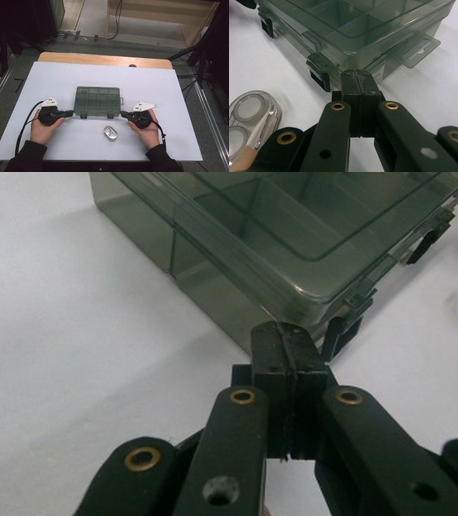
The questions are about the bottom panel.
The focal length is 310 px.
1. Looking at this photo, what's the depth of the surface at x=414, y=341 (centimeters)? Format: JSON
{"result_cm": 16.5}
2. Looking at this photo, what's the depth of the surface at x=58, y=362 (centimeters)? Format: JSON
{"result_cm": 11.6}
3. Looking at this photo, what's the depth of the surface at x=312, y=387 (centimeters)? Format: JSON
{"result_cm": 7.3}
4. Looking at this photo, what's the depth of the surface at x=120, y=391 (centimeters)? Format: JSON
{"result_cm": 11.5}
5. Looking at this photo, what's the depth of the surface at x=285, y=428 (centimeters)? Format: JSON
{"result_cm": 7.5}
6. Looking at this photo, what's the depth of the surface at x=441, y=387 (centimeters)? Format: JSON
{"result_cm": 15.2}
